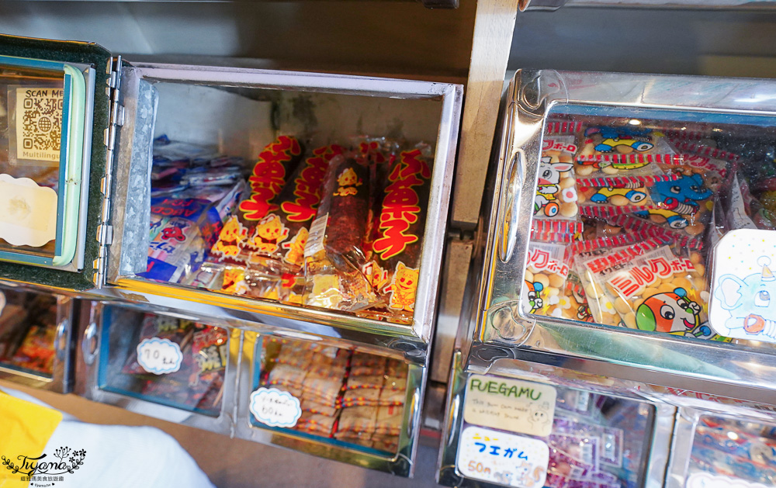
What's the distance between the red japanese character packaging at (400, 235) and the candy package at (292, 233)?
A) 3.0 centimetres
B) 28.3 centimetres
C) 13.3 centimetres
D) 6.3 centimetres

C) 13.3 centimetres

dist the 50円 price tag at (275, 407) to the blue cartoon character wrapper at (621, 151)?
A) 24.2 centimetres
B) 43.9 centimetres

B) 43.9 centimetres

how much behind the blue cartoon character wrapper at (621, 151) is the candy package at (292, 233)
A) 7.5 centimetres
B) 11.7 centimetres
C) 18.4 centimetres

B) 11.7 centimetres

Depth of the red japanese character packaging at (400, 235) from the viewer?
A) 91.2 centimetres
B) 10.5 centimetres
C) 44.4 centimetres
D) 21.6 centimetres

C) 44.4 centimetres

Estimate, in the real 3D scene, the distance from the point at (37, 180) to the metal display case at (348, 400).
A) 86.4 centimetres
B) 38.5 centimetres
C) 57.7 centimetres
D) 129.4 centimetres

B) 38.5 centimetres

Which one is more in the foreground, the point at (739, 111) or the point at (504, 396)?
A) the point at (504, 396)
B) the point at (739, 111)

B) the point at (739, 111)

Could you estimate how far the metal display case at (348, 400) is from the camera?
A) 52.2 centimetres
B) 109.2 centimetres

A) 52.2 centimetres

